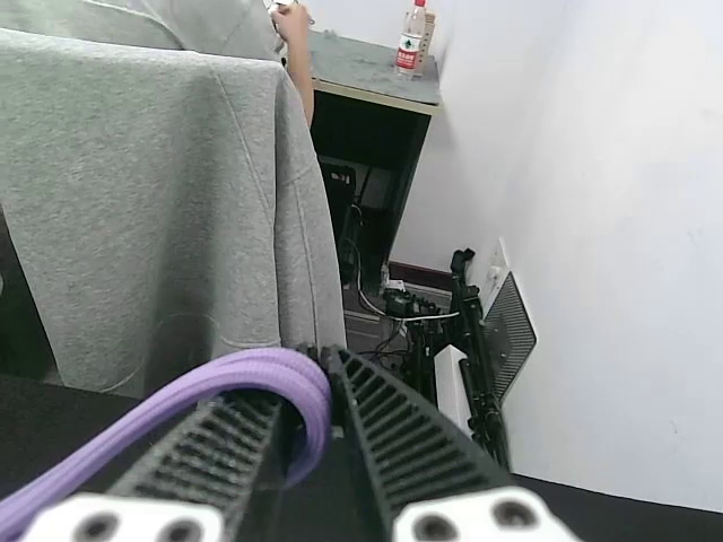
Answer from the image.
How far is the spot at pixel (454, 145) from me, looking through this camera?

about 1.572 m

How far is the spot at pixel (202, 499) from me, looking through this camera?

about 0.081 m

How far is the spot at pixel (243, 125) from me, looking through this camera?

about 0.541 m

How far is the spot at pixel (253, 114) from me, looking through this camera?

about 0.540 m

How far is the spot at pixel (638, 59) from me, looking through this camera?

about 0.895 m

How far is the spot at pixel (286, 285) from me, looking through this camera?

about 0.626 m

